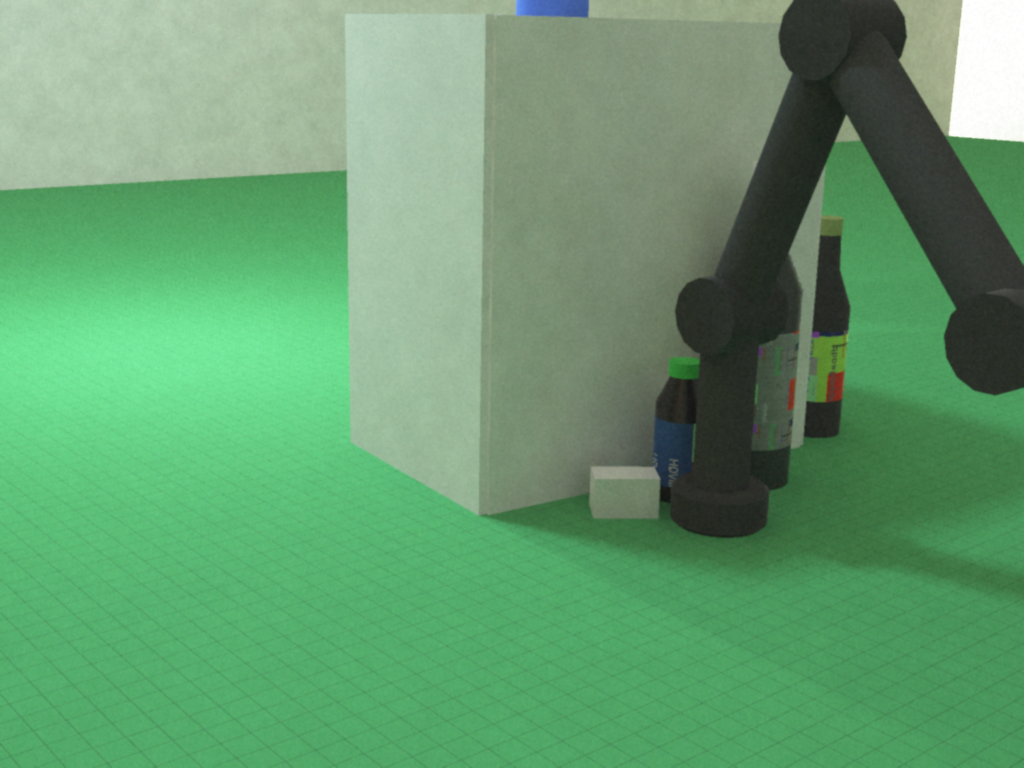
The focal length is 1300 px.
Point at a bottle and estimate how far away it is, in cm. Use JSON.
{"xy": [827, 336], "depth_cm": 135.3}
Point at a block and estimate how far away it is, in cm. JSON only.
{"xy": [624, 492], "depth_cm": 113.4}
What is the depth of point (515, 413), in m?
1.133
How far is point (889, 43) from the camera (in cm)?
95.3
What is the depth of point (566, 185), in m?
1.108
